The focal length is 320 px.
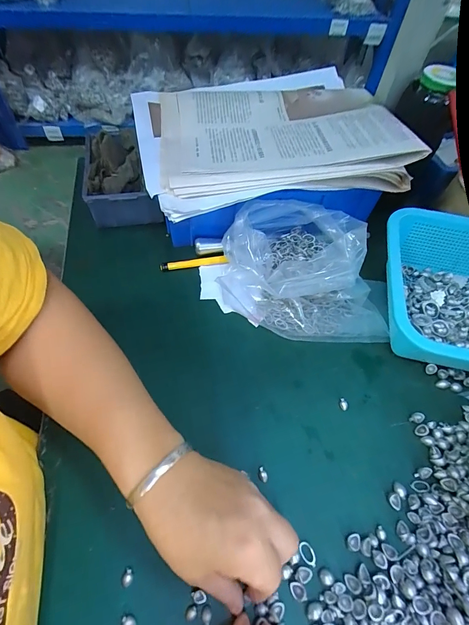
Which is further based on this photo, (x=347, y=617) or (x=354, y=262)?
(x=354, y=262)

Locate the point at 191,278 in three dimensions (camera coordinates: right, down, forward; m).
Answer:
(-0.053, -0.042, 0.400)

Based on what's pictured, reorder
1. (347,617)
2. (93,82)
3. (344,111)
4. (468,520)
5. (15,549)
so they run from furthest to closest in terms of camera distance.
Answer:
(93,82)
(344,111)
(468,520)
(347,617)
(15,549)

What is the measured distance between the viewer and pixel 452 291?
390 millimetres

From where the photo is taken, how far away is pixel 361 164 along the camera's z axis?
0.330 m

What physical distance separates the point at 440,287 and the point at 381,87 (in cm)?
26.0

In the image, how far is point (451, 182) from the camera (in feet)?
1.332

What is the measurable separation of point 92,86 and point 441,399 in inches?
90.12

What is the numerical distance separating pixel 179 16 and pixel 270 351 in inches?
73.86

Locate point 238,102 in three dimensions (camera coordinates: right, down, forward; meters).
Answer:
(0.006, -0.264, 0.402)

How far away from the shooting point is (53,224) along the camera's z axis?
1.567m

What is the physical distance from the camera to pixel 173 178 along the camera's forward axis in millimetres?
323

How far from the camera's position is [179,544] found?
0.197m

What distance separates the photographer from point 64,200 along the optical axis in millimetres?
1724

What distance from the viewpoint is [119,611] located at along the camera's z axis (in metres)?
0.228

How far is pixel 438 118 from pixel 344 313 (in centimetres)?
25.9

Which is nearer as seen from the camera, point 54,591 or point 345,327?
point 54,591

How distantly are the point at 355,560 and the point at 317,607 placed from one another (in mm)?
44

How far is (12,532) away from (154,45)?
173.5 cm

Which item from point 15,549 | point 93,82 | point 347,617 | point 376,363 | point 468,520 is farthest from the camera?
point 93,82

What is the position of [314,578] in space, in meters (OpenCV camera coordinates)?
(0.061, 0.203, 0.244)

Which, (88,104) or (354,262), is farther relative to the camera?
(88,104)

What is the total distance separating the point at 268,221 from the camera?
373 millimetres
